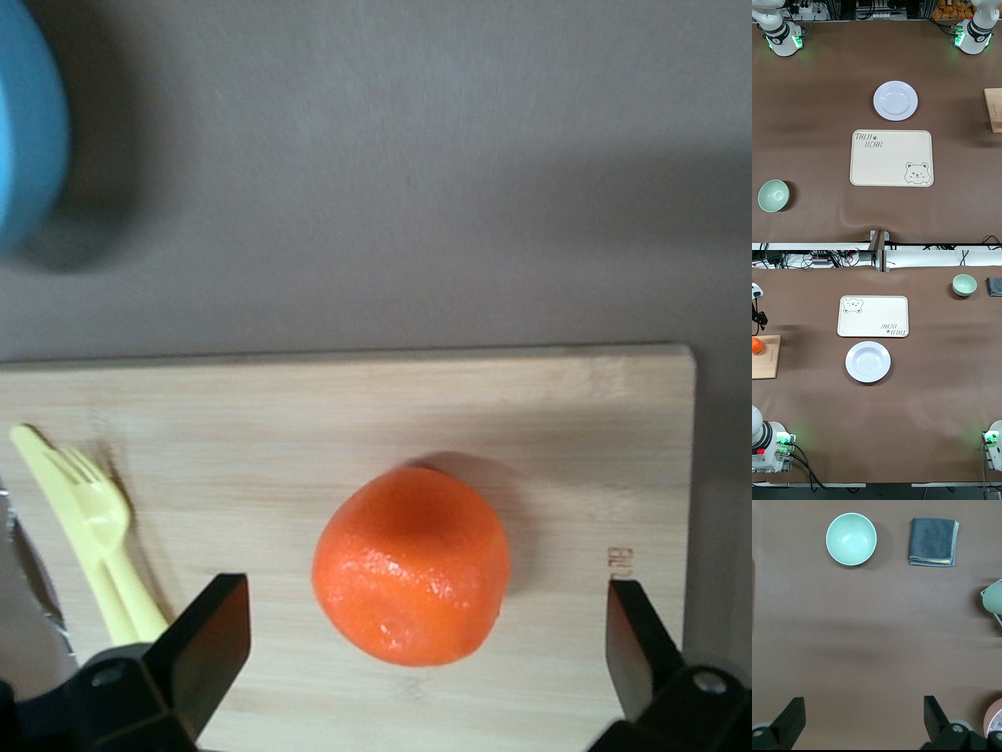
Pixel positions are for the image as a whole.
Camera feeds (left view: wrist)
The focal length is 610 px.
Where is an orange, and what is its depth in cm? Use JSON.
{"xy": [411, 564], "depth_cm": 20.7}
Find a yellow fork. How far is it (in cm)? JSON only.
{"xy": [94, 517], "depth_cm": 29.1}
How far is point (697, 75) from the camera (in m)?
0.200
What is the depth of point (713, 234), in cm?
21.7
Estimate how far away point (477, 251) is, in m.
0.234
